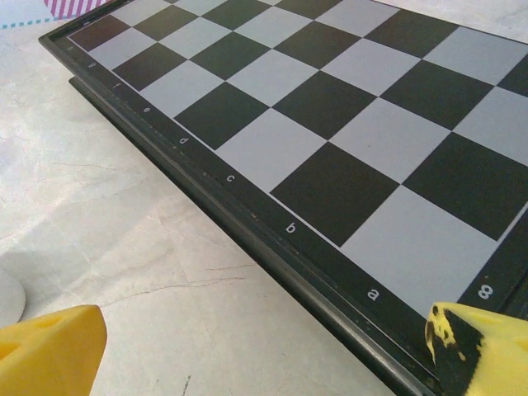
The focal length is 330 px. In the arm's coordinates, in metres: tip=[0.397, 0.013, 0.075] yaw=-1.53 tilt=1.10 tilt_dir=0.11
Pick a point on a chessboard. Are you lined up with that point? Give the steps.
Chessboard: pixel (355, 129)
Going straight down, the gripper lands at: (283, 361)
Error right in the picture: about 0.043 m
Error up in the picture: about 0.093 m
Picture right, in the arm's axes = (cos(yaw), sin(yaw)) = (cos(-1.53), sin(-1.53)) = (0.041, -0.999)
Picture up, in the arm's axes = (-sin(yaw), cos(yaw)) = (0.999, 0.041)
Move = error right * picture right + error up * picture up = 0.043 * (0.041, -0.999) + 0.093 * (0.999, 0.041) = (0.095, -0.039) m
New position = tip + move = (0.397, 0.013) + (0.095, -0.039) = (0.492, -0.026) m
Length of the move = sqrt(0.095^2 + (-0.039)^2) = 0.103 m
Lined up (within 0.02 m)? 0.103 >= 0.02, so no
